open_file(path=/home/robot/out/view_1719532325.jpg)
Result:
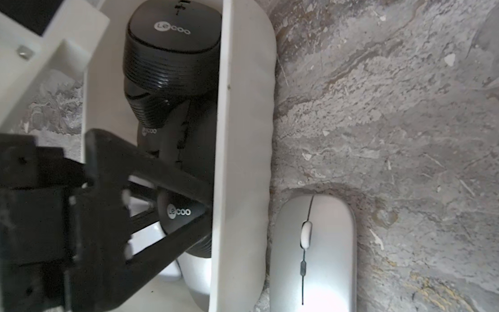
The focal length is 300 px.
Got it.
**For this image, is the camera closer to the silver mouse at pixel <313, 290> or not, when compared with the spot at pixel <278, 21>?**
yes

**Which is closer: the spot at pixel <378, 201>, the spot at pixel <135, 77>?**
the spot at pixel <378, 201>

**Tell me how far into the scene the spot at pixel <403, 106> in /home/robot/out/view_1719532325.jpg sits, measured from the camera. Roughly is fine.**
0.17m

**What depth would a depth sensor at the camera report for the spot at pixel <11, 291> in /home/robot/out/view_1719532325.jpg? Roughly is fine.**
0.12m

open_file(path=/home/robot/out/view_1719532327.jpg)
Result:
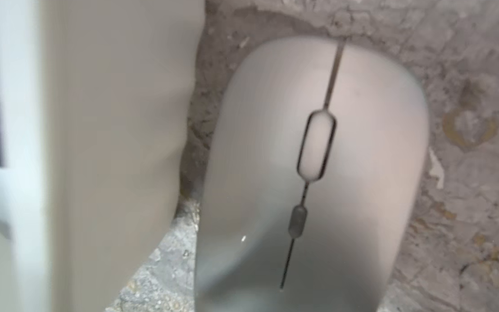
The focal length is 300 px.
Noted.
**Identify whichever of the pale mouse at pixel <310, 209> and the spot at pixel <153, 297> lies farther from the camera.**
the spot at pixel <153, 297>

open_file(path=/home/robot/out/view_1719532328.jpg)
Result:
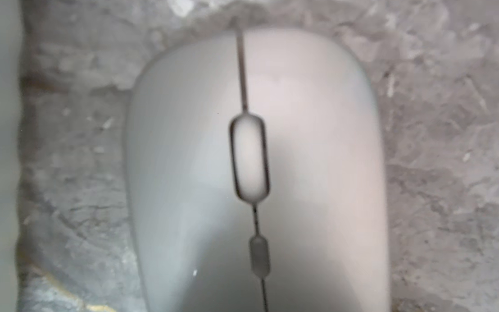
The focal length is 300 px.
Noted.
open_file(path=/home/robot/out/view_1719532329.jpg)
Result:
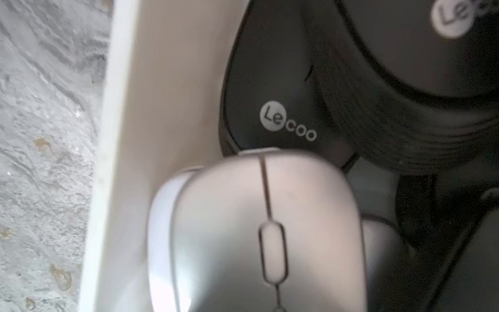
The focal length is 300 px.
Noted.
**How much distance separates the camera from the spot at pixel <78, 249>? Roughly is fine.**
0.18m

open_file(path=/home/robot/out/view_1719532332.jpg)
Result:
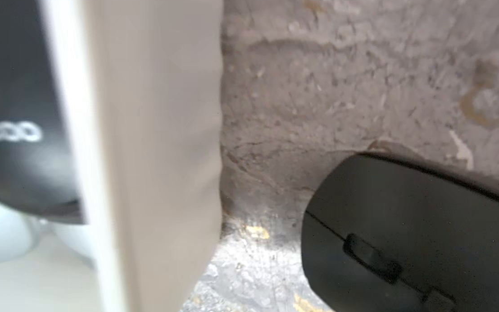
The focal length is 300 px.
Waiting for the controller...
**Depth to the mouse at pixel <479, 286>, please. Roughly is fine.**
0.07m

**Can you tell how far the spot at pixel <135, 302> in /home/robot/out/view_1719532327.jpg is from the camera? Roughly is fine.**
0.13m

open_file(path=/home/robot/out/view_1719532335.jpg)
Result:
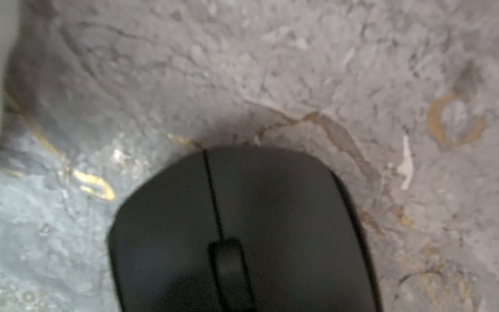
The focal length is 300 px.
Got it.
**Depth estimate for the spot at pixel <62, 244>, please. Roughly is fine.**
0.09m

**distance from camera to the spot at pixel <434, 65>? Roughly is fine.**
0.06m

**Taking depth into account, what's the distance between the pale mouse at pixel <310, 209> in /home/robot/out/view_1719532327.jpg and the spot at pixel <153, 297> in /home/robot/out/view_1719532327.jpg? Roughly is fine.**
0.09m

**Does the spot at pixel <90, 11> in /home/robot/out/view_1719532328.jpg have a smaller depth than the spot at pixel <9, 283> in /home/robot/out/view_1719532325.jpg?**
yes

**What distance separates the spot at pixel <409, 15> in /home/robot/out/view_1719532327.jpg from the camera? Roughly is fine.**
0.08m

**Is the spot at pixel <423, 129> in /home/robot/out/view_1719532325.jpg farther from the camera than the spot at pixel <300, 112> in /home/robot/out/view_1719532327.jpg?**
yes

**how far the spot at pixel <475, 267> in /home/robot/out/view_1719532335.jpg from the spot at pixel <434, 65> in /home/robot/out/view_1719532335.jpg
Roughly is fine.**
0.06m

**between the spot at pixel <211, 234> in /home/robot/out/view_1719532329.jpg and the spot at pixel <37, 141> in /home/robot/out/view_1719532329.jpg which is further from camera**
the spot at pixel <37, 141> in /home/robot/out/view_1719532329.jpg

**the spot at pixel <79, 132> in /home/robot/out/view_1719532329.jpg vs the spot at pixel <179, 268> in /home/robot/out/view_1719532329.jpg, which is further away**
the spot at pixel <79, 132> in /home/robot/out/view_1719532329.jpg

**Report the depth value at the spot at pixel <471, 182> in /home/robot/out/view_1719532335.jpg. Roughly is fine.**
0.07m

